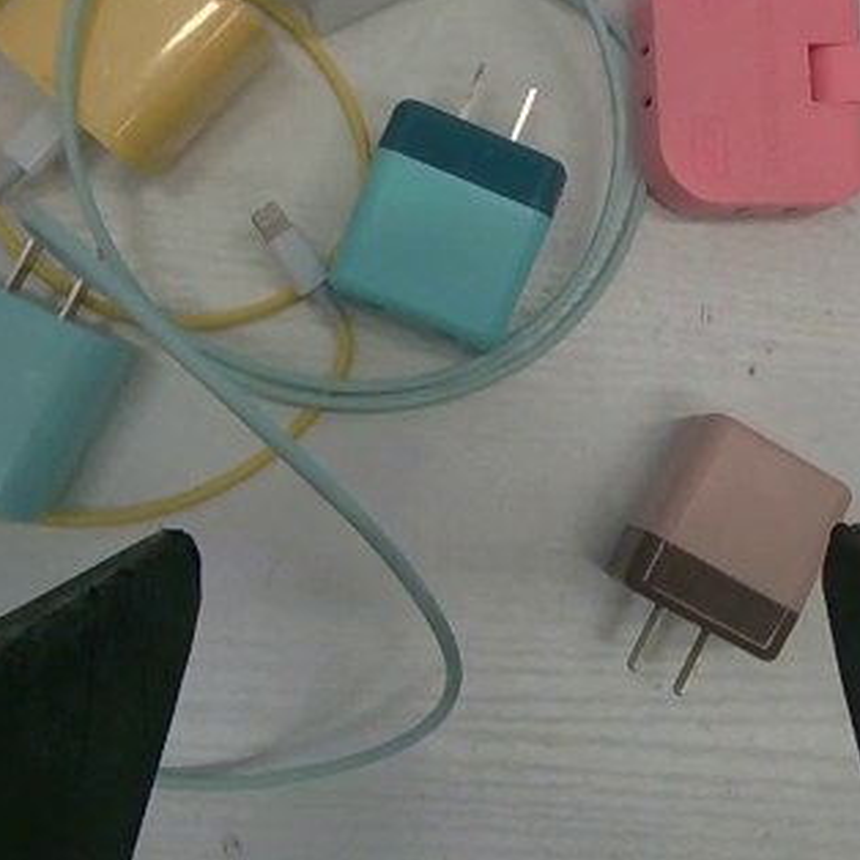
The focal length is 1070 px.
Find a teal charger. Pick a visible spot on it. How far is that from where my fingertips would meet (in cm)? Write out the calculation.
Where the fingertips would meet: at (514, 544), depth ~ 14.8 cm
Teal charger: at (456, 209), depth ~ 22.9 cm
Ahead = object depth - fingertip depth = 22.9 - 14.8 = 8.1 cm
Right of the fingertips ~ -1.7 cm
Down from the fingertips ~ -5.8 cm
Straight-line distance = sqrt(ahead**2 + right**2 + down**2) = sqrt(8.1**2 + (-1.7)**2 + (-5.8)**2) = 10.1 cm
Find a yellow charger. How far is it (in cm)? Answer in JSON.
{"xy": [176, 42], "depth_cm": 21.8}
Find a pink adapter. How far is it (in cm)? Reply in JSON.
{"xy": [754, 64], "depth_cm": 25.2}
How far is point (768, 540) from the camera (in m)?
0.237
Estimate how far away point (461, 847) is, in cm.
24.9
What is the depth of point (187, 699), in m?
0.240
